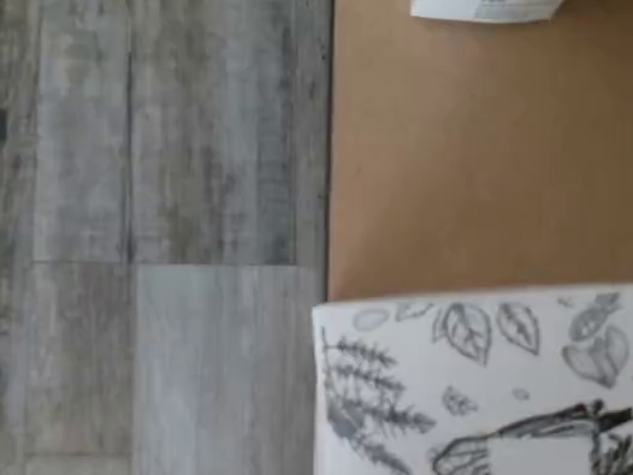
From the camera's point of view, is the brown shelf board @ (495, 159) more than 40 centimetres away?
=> no
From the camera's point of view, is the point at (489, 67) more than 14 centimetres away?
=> yes
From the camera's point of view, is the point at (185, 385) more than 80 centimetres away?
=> no
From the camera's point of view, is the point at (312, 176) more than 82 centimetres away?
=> no
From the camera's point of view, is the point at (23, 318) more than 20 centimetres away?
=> yes
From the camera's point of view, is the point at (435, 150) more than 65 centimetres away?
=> no
